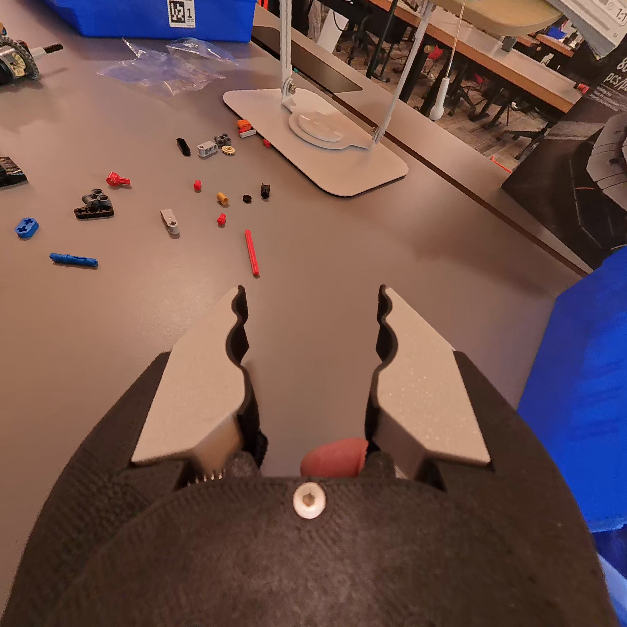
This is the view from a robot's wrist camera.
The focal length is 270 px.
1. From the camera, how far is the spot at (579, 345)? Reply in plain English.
196 millimetres or so.
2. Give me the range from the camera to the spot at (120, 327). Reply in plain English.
I'd say 163 millimetres.
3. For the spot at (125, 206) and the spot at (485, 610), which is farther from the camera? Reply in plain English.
The spot at (125, 206) is farther.
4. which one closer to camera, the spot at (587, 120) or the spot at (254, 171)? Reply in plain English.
Should be the spot at (254, 171).
